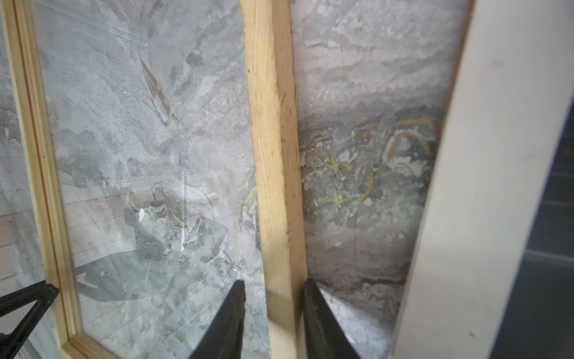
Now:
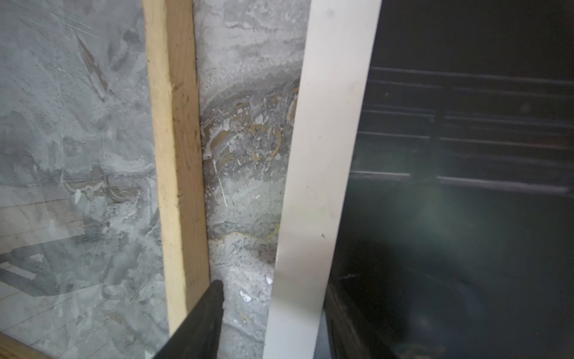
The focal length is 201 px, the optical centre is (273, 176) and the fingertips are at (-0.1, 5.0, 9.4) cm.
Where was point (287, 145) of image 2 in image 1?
[382, 190]
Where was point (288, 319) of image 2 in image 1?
out of view
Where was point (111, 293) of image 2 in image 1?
[172, 311]
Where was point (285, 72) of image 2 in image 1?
[383, 101]
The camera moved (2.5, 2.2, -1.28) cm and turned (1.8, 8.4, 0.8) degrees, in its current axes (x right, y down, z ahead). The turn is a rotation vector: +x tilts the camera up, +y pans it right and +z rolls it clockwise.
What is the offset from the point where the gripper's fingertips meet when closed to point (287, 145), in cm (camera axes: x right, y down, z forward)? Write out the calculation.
Match in image 1: (382, 190)
Lens distortion: small
Corrected for the turn = (382, 190) rotated by (-1.8, -8.4, -0.8) degrees = (347, 194)
Disparity in x = 347 - 287 = 60 px
Pixels from centre = 347 - 273 = 74 px
Depth = (focal length · move right - pixels from centre · move ahead) / disparity = (201 · 2.5 - 74 · (-1.28)) / 60 = (502.5 - (-94.72)) / 60 = 597.22 / 60 = 10.0 cm
Right of the camera = (x - centre x) · depth / focal length = (287 - 273) · 10.0 / 201 = 0.7 cm
Down from the camera = (y - centre y) · depth / focal length = (145 - 176) · 10.0 / 201 = -1.5 cm
From the fingertips = (right, down, depth) - fingertips = (0.7, -1.5, 10.0) - (-0.1, 5.0, 9.4) = (0.8, -6.5, 0.6) cm
If I closed now, would that point be between the fingertips? no
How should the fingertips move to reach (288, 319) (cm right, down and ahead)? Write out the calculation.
Match in image 1: out of view, so can't triangulate
Depth by eye ≈ 9.6 cm
Right of the camera ≈ 0.8 cm
Down from the camera ≈ 6.5 cm
From the fingertips = (right, down, depth) - fingertips = (0.8, 6.5, 9.6) - (-0.1, 5.0, 9.4) = (0.9, 1.5, 0.2) cm
If I closed now, would that point be between the fingertips? maybe
